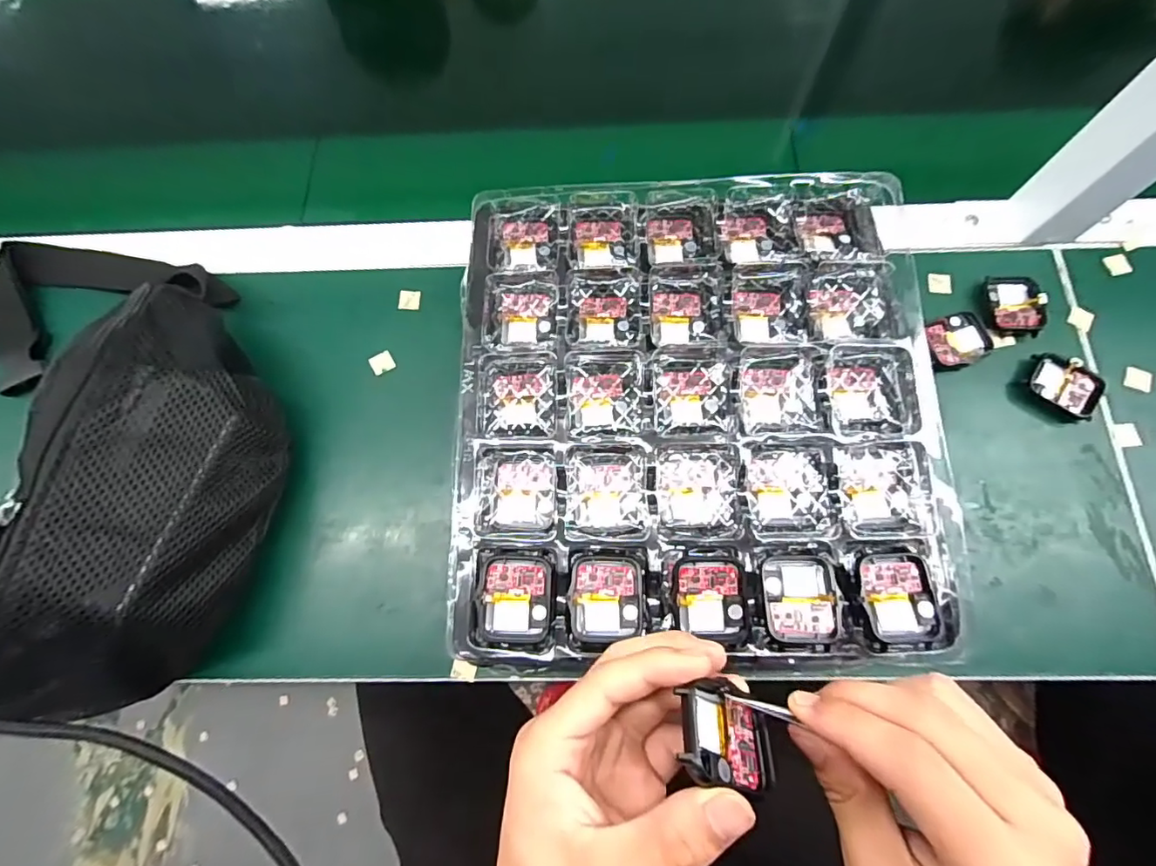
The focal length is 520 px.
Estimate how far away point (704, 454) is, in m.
0.290
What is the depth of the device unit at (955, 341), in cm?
37.0
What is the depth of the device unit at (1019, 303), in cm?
37.8
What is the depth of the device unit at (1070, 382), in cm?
35.7
